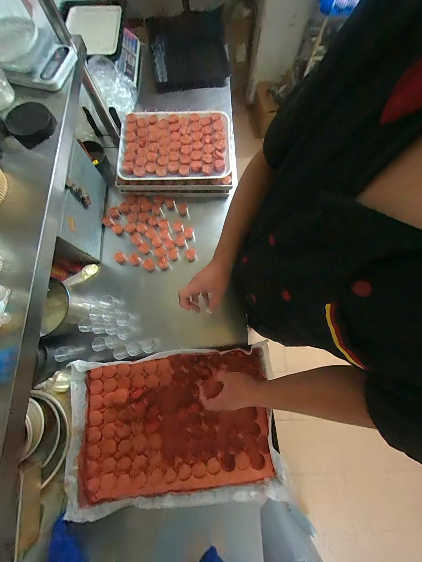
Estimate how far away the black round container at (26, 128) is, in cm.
50.6
